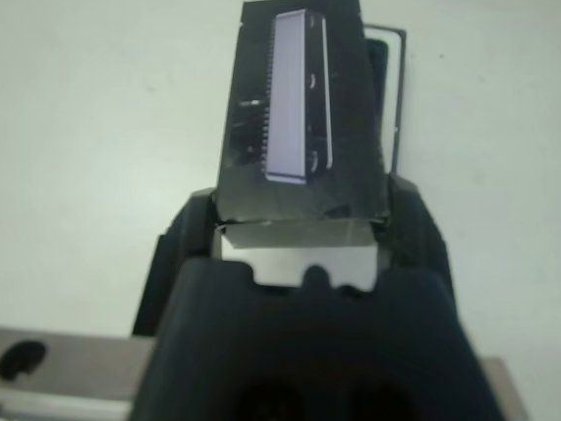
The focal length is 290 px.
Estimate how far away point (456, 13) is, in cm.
21.8
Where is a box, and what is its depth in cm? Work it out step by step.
Pixel: (303, 180)
Endpoints: (225, 130), (375, 117)
Size in pixels = √((375 - 225)² + (130 - 117)²) = 151 px
Physical size ≈ 5.1 cm
Distance = focal length × physical size / size in pixels = 290 × 5.1 / 151 = 9.8 cm
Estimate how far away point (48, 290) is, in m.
0.16
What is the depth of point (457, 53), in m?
0.20
